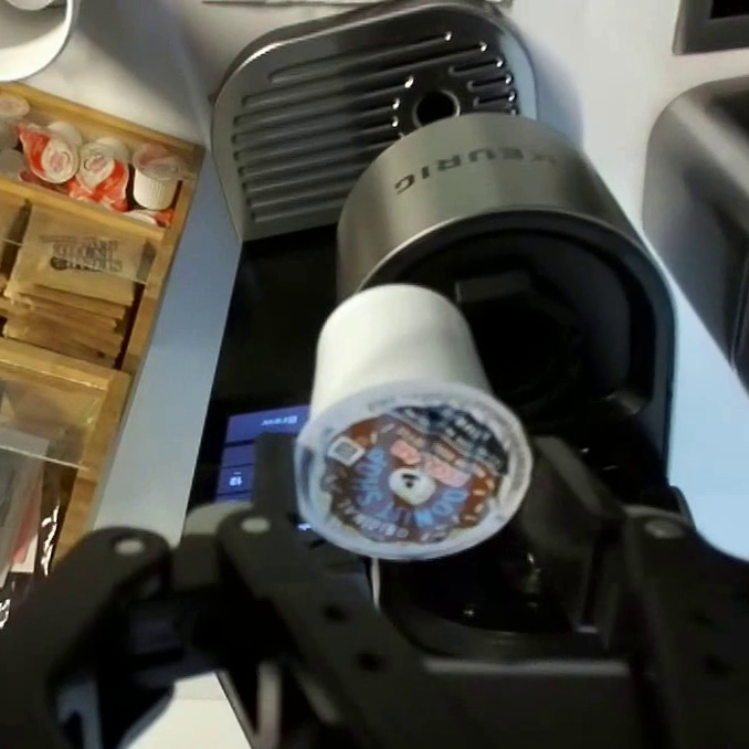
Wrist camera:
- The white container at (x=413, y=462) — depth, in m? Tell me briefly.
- The white container at (x=413, y=462) sits about 0.156 meters away.
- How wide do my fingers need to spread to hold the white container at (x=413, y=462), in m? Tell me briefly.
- It measures about 0.043 meters.
